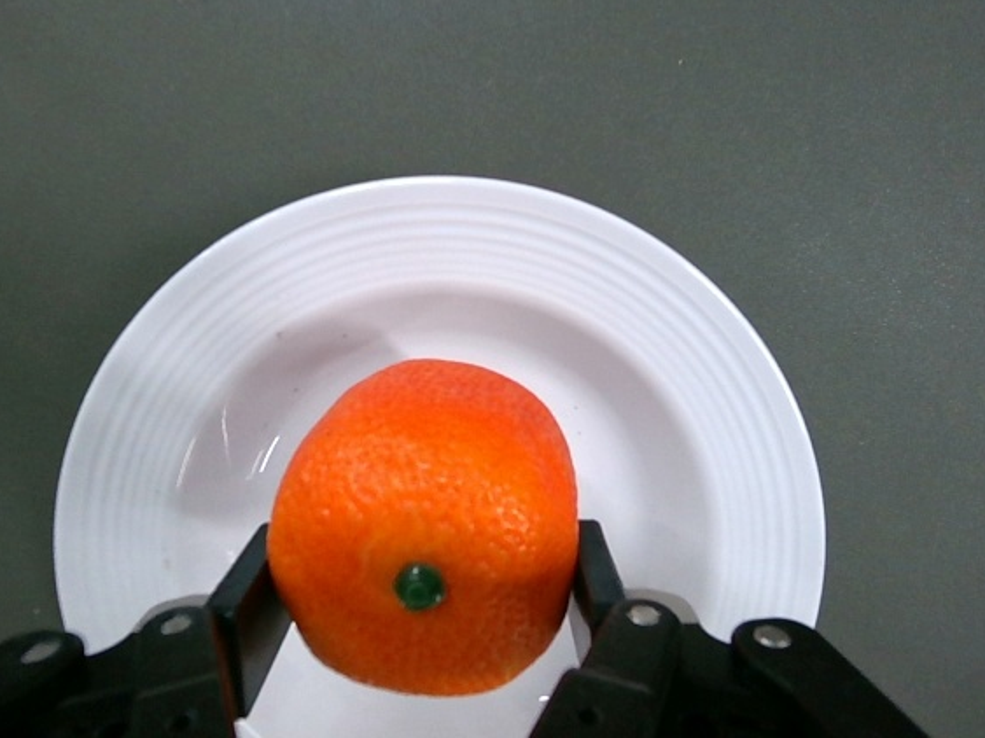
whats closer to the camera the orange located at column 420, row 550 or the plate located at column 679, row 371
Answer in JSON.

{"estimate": "orange"}

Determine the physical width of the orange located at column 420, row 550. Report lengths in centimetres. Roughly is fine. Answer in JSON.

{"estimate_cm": 6}

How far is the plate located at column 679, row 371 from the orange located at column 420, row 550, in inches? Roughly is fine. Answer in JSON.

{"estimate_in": 4}

